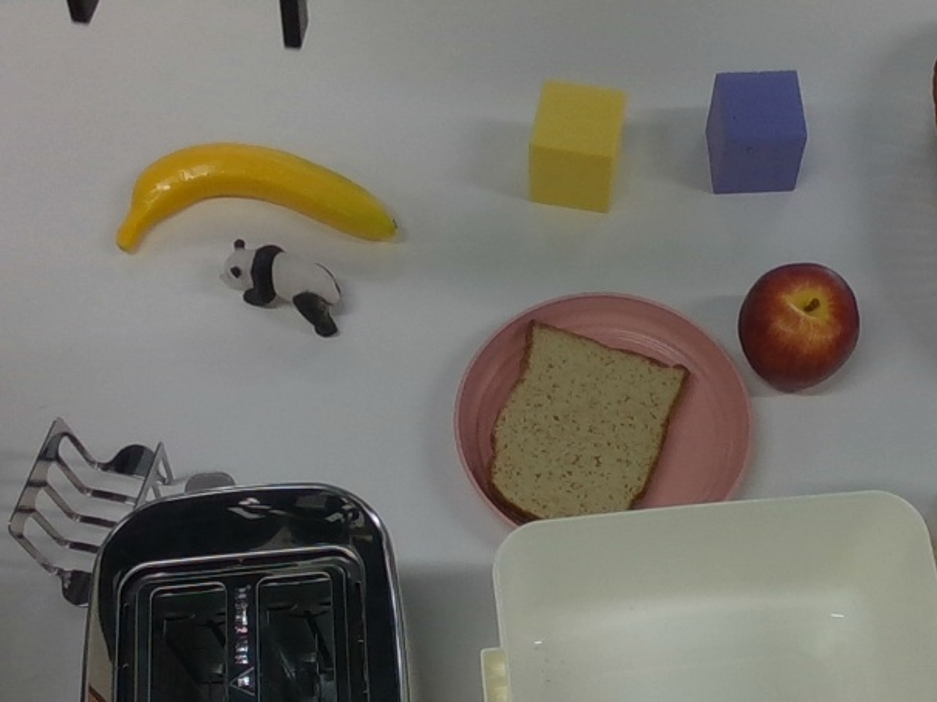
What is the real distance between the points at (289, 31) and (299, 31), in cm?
0.6
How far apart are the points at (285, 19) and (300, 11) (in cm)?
0.8
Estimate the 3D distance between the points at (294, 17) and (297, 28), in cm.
0.6
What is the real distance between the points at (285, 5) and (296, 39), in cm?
1.8
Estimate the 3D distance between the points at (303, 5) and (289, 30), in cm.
1.3
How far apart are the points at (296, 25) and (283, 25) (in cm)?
0.5
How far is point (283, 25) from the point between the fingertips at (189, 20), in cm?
4.7
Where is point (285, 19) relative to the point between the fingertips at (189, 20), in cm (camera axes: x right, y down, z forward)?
4.6, 0.5, -1.7
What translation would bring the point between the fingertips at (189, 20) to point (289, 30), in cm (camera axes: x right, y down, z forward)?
4.7, 0.8, -1.2
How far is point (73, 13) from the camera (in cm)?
59.9
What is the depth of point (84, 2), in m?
0.598
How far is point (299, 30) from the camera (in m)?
0.603
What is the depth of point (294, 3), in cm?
59.2
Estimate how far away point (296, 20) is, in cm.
59.8
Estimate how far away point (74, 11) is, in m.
0.599
